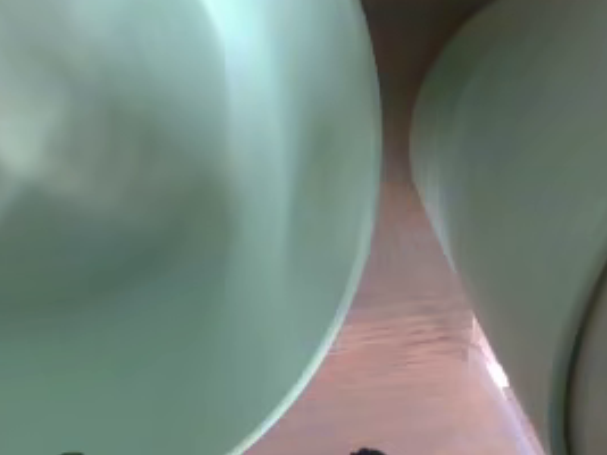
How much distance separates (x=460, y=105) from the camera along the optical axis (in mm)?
125

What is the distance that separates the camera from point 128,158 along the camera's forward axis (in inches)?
6.11

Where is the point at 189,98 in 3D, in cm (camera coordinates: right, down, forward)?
(-2.4, -2.7, 15.3)

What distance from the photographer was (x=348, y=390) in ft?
0.618

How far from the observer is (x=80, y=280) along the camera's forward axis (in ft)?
0.535

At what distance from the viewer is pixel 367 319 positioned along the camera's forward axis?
0.181m

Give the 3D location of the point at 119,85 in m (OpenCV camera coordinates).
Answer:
(-0.038, -0.029, 0.149)

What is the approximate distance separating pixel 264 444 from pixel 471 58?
111 mm

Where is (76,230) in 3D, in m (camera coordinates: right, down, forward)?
(-0.051, 0.001, 0.160)

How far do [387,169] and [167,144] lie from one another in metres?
0.049

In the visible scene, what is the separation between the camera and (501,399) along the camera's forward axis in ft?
0.648

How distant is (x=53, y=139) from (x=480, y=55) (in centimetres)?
8.6

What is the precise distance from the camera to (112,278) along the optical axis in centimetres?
16.3

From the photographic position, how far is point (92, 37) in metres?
0.144

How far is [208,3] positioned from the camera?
14.5 cm
